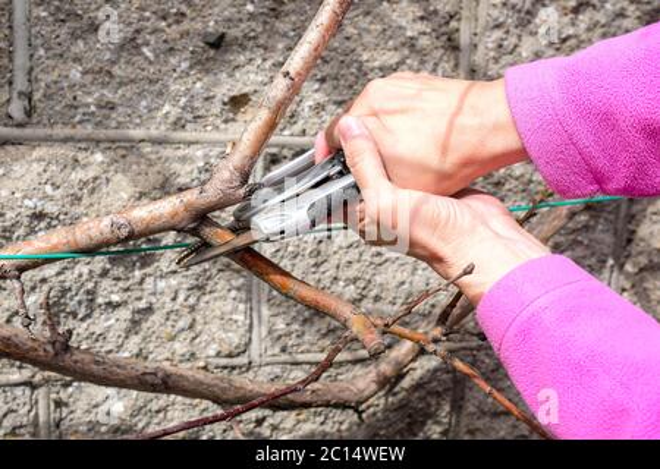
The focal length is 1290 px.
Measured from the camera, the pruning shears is eight hundred thirty-four millimetres away.
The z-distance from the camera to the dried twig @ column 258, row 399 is eight hundred sixty-five millimetres.
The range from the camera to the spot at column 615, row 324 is seven hundred fifty-two millimetres.
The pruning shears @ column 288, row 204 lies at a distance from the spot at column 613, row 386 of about two hundred thirty-seven millimetres.
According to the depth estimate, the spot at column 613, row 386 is seven hundred forty millimetres from the camera.
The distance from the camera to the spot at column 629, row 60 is eight hundred thirteen millimetres.
